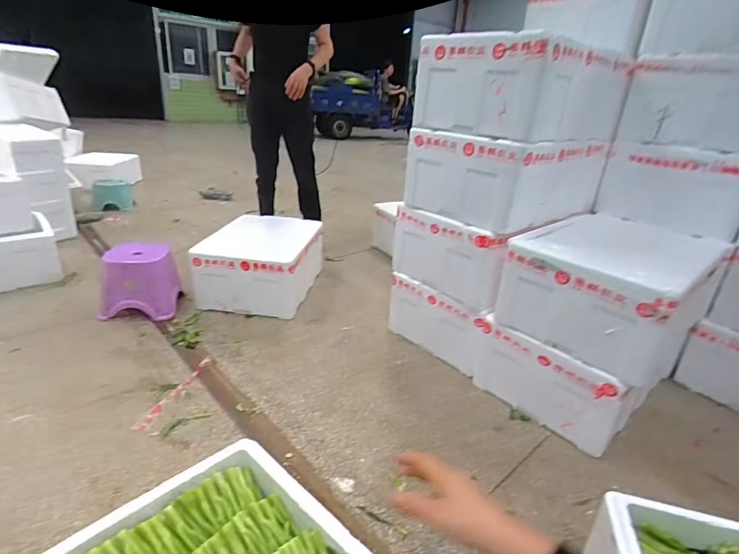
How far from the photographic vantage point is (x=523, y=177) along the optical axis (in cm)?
120.7

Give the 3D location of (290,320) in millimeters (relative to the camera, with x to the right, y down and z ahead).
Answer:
(-324, 176, 1719)

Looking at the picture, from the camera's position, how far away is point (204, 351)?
1.48 metres

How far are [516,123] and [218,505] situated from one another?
1131 millimetres

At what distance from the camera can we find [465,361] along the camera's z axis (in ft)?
4.76

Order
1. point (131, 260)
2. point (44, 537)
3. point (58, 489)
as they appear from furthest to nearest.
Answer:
1. point (131, 260)
2. point (58, 489)
3. point (44, 537)

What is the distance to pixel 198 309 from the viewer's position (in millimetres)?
1754

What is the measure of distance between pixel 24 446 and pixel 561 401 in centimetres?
142.1

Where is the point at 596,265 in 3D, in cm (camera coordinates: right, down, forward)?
(85.1, -4.4, 157.9)

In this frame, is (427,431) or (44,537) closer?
(44,537)

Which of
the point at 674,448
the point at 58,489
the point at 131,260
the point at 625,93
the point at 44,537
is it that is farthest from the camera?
the point at 131,260

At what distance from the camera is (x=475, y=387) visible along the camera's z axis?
1.42 m

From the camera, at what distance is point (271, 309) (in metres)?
1.71

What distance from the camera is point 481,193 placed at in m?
1.26

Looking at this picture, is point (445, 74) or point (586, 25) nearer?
point (445, 74)

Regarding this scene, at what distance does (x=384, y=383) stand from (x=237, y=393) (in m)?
0.48

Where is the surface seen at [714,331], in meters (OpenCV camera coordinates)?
(1.140, 0.181, 1.394)

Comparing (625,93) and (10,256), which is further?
(10,256)

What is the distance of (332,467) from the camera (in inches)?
42.22

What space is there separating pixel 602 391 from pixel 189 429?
3.644 ft

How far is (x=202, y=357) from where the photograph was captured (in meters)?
1.45

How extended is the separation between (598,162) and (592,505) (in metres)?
1.16

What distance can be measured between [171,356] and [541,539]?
1.36 meters
